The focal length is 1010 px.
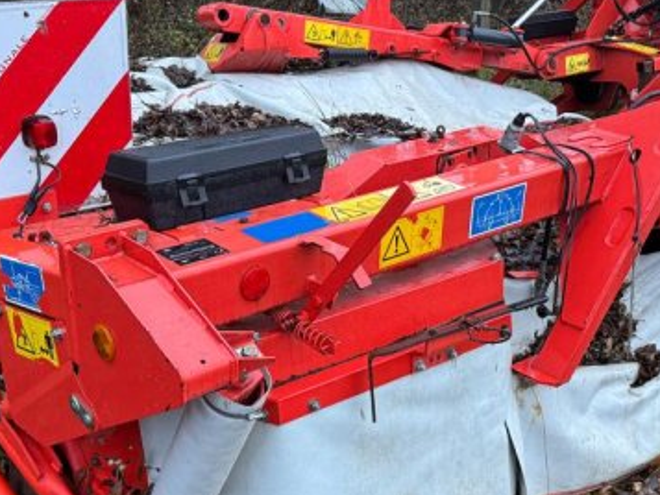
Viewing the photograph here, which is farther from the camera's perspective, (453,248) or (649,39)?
(649,39)

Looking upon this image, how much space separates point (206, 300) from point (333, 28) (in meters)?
4.31

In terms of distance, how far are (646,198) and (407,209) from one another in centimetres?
100

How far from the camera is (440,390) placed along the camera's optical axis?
2686mm

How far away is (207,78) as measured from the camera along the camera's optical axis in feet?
21.0

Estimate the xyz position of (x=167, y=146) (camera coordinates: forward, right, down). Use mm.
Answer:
(2564, -405, -247)

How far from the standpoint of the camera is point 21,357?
249cm

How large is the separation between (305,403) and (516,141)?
3.86 feet

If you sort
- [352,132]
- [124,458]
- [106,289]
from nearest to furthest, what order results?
[106,289]
[124,458]
[352,132]

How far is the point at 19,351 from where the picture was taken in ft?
8.17

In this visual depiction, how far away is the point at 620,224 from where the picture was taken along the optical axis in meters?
3.09

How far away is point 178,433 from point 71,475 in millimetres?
553

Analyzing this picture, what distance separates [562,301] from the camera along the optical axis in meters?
3.14

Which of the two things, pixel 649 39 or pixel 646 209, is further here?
pixel 649 39

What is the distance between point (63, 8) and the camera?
8.82 ft

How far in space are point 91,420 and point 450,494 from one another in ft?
3.45

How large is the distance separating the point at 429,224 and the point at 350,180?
418 mm

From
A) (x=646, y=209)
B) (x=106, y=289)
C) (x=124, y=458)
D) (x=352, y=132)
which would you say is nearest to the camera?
(x=106, y=289)

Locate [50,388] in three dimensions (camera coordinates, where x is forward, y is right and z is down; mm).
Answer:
(2407, -669, 340)

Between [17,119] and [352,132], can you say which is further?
[352,132]

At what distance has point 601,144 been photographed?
3.13 meters

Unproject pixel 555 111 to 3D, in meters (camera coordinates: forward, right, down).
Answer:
(7.04, 1.55, -0.92)

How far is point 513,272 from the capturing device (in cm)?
341
